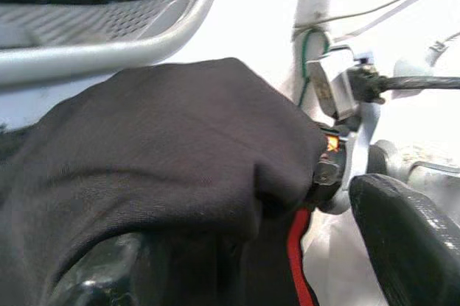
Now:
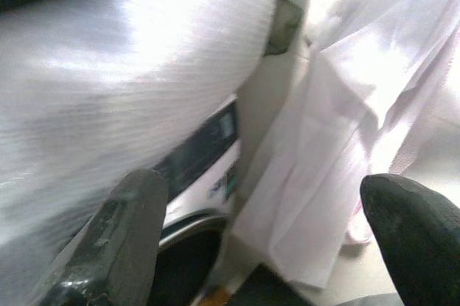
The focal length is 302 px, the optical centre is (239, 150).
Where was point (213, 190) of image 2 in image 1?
out of view
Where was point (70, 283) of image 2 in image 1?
on the gripper
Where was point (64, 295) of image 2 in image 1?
on the gripper
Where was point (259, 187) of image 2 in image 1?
out of view
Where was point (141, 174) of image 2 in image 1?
on the gripper
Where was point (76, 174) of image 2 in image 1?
out of view
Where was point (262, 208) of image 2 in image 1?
out of view
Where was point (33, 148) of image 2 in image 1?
out of view
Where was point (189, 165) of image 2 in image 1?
out of view
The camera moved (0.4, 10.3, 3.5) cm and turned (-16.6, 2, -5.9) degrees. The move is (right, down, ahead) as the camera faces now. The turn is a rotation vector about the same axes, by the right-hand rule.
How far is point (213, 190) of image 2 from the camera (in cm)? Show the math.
Same point in image 1: out of view, so can't triangulate
Depth: about 50.4 cm
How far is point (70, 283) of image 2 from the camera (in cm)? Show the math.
Same point in image 1: it moves with the camera, so can't triangulate
Depth: about 5.4 cm
